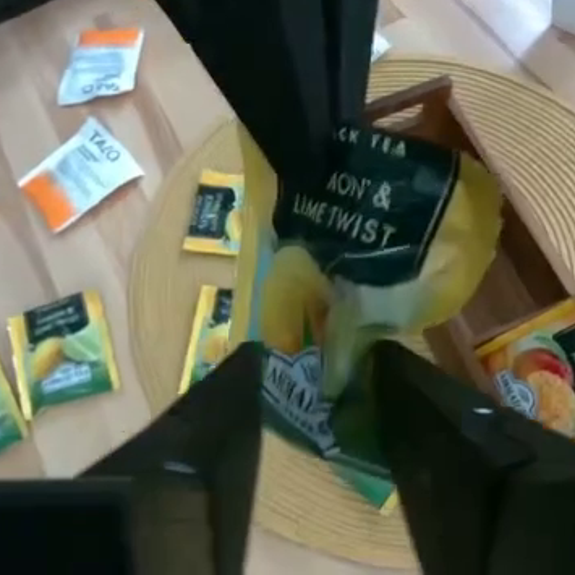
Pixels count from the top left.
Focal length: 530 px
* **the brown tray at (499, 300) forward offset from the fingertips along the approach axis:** 21.4cm
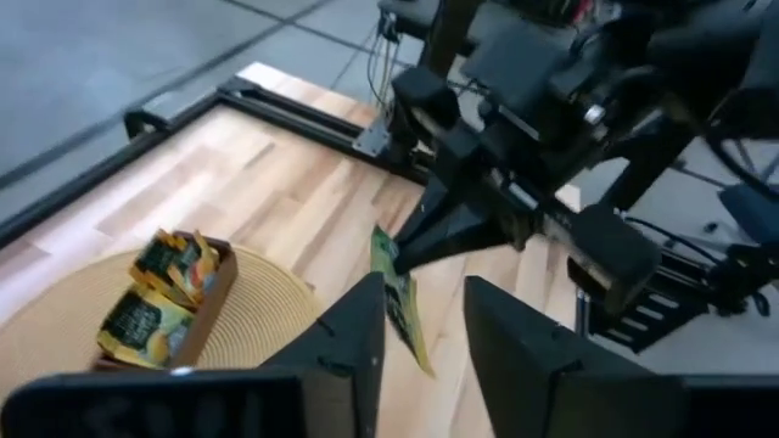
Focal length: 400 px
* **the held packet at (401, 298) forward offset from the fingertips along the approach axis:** 9.2cm
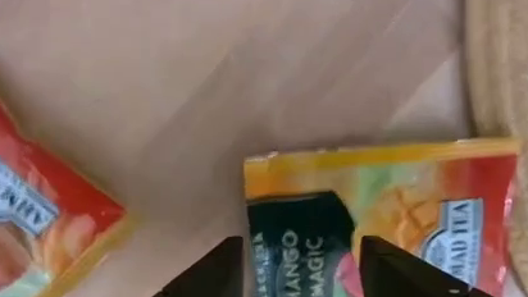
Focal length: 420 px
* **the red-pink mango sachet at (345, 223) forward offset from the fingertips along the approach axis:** 0.7cm
